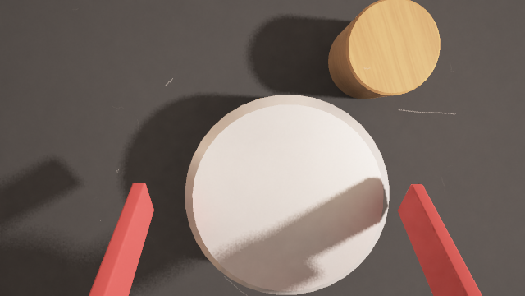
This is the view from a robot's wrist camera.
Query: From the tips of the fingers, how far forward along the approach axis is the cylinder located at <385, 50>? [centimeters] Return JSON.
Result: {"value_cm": 3.8}
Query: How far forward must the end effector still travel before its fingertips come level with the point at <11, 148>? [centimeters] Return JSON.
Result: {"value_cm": 4.4}
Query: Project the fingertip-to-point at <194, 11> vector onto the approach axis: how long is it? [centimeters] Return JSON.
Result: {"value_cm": 8.1}
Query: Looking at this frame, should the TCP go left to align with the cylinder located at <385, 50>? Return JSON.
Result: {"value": false}
